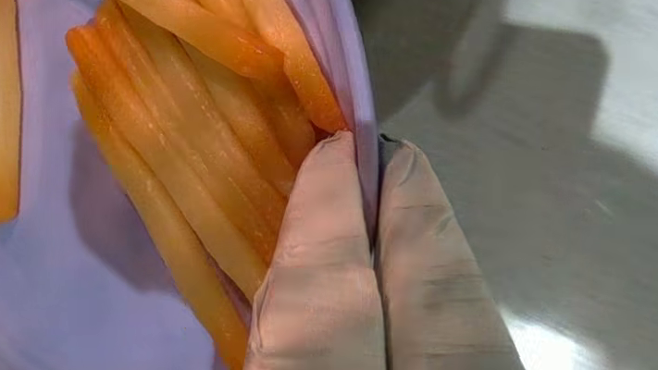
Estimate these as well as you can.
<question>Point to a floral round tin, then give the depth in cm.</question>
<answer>I can't see the floral round tin here.</answer>
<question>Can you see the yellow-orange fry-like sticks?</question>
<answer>Yep.</answer>
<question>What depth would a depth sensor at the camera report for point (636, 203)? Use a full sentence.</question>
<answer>From the viewpoint of this photo, point (636, 203) is 19.8 cm away.</answer>
